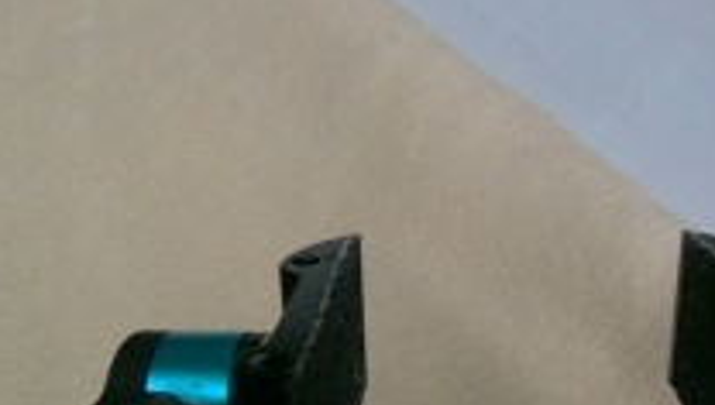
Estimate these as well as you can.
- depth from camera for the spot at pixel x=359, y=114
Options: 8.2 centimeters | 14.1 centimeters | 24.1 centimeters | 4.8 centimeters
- 24.1 centimeters
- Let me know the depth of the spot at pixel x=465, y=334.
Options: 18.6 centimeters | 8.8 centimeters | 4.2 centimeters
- 18.6 centimeters
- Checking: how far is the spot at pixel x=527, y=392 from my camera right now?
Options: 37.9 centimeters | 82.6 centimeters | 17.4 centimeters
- 17.4 centimeters
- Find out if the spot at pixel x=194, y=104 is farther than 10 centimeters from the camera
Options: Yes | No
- Yes
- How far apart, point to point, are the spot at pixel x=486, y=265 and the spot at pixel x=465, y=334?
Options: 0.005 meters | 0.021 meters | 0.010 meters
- 0.021 meters
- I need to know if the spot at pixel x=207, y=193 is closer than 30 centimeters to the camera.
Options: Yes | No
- Yes
